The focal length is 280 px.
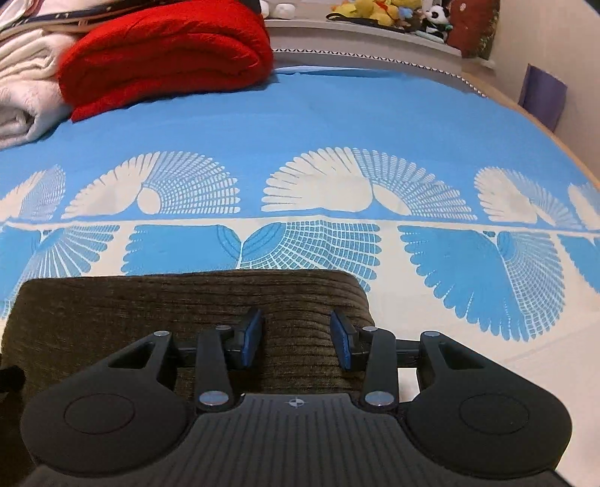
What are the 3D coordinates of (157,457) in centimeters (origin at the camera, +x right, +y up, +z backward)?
(-2.6, -3.7, -3.6)

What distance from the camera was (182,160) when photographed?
389mm

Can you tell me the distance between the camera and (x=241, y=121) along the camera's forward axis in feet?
1.55

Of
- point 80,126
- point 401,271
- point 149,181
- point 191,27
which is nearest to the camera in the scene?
point 401,271

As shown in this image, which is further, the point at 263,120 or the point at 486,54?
the point at 486,54

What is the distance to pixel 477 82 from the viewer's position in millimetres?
867

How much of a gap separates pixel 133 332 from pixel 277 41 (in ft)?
3.87

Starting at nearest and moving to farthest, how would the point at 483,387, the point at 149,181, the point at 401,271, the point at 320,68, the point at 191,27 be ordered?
the point at 483,387, the point at 401,271, the point at 149,181, the point at 191,27, the point at 320,68

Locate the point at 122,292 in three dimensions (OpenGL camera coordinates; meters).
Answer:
(-0.104, -0.023, -0.137)

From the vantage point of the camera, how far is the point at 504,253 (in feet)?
0.95

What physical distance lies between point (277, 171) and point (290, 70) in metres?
0.55

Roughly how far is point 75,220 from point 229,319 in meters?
0.35

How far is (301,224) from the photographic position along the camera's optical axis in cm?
30.5

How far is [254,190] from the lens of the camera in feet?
1.13

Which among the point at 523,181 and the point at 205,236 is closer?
the point at 205,236

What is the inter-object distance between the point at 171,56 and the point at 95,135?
257mm

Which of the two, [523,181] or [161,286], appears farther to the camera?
[523,181]

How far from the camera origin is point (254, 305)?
0.13m

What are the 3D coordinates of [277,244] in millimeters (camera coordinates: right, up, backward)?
(-24, 9, -287)

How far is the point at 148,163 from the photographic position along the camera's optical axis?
0.39 metres

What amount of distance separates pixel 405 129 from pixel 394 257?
0.33 metres

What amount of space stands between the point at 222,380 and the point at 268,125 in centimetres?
47.5

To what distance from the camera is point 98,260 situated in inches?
10.32
